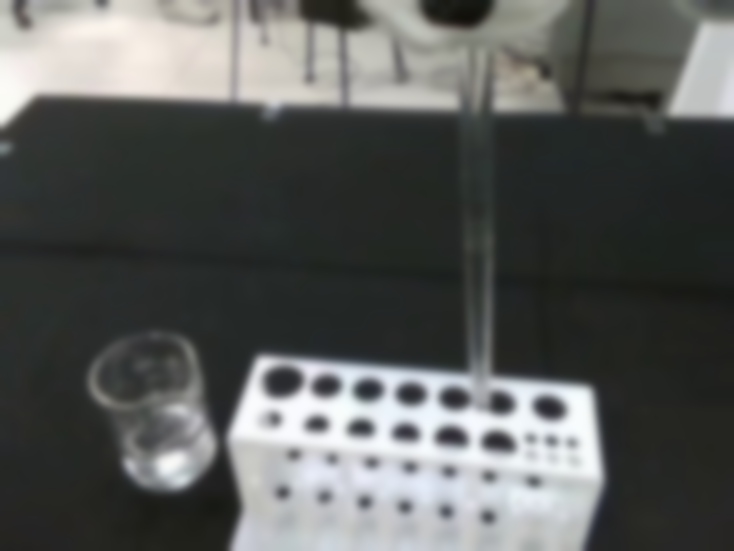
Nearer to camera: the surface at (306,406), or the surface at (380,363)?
surface at (306,406)
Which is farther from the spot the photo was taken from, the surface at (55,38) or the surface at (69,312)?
surface at (55,38)
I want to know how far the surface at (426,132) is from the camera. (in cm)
89.1
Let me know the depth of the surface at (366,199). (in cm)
78.2
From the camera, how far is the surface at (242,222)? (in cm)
75.3
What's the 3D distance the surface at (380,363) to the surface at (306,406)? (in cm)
15.1
